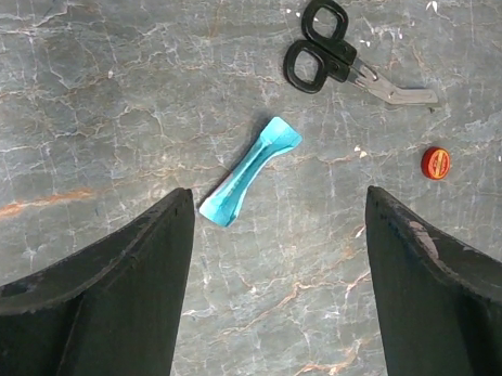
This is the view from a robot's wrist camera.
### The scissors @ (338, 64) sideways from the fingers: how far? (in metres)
0.04 metres to the right.

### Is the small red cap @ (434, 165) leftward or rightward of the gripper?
Right for the small red cap @ (434, 165).

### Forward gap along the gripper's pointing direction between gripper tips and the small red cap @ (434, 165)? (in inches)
I'd say 5 inches.

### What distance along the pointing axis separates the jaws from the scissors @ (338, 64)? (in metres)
Something like 0.16 metres.

